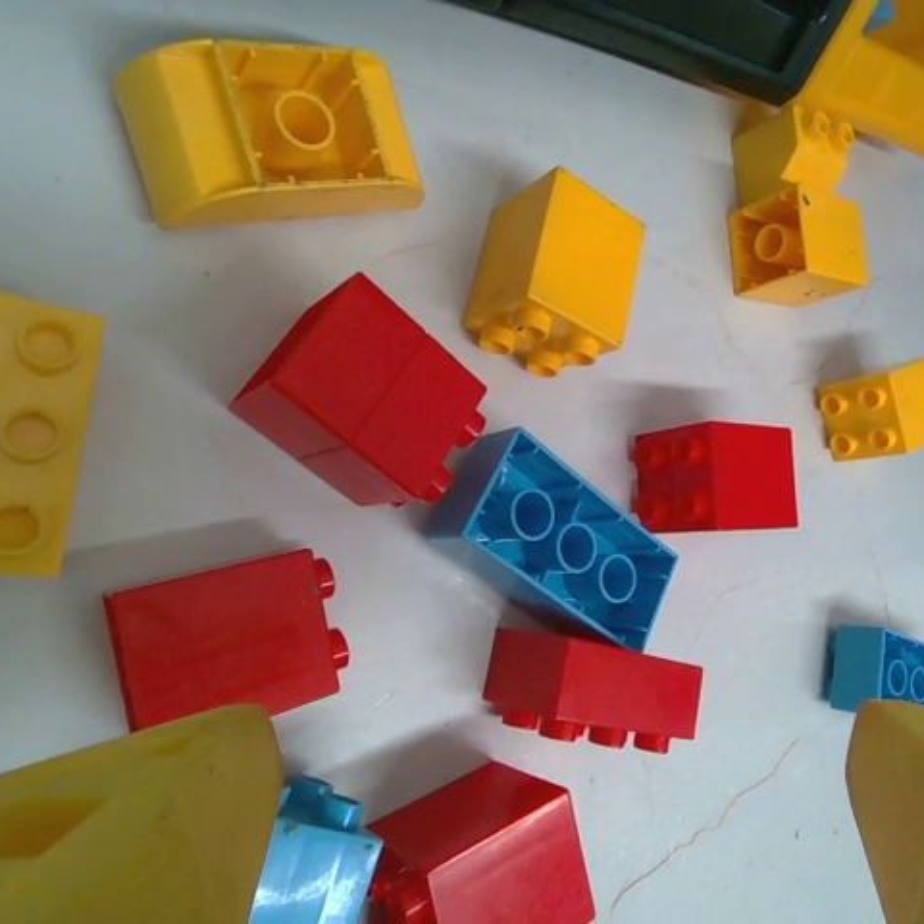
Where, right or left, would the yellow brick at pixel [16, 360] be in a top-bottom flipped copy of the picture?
Left
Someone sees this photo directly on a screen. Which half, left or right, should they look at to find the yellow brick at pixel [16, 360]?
Left
